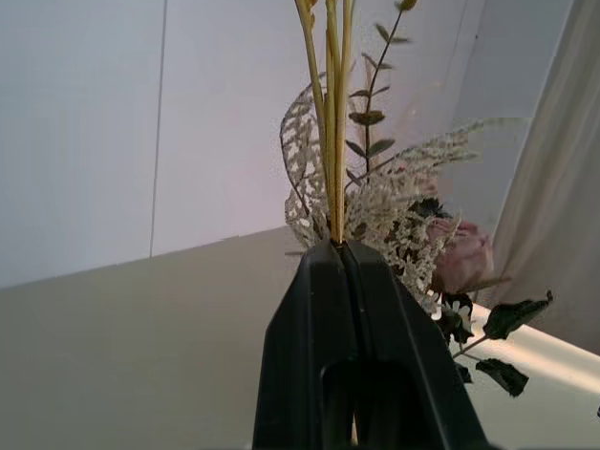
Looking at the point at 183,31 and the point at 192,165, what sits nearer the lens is the point at 183,31.
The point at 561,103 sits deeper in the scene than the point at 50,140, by 76 cm.
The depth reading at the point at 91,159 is 53 cm.
